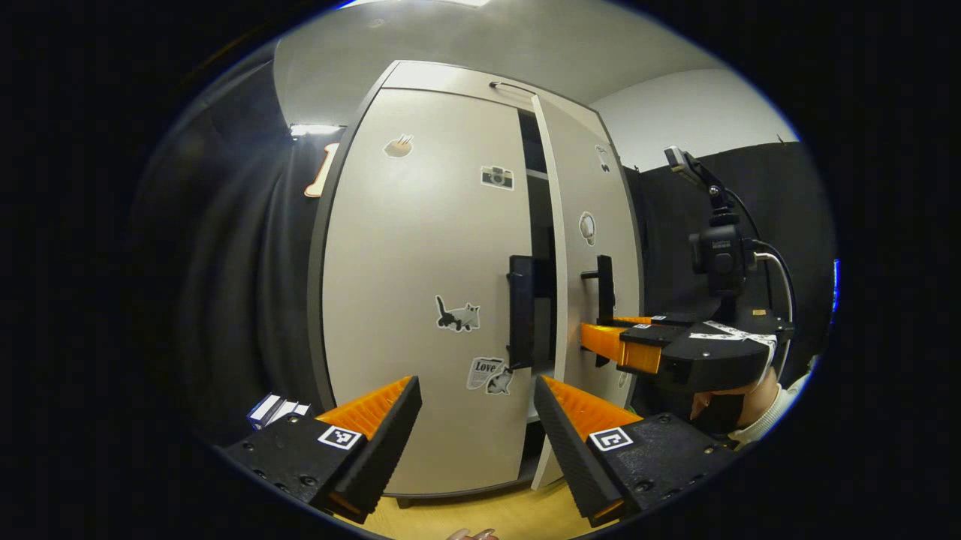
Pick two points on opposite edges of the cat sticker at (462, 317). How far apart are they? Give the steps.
Actual span ≈ 4.8 cm
Edge pixels: (439, 312), (479, 321)
Apparent span = √((479 − 439)² + (321 − 312)²) = 41 px
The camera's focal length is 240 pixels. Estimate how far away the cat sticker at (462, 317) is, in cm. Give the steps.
Distance = focal length × actual span / apparent span = 240 × 4.8 / 41 = 28.1 cm
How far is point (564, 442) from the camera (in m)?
0.076
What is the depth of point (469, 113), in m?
0.307
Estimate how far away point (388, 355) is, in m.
0.233
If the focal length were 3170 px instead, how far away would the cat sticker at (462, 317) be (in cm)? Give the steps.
Distance = focal length × actual span / apparent span = 3170 × 4.8 / 41 = 371.1 cm
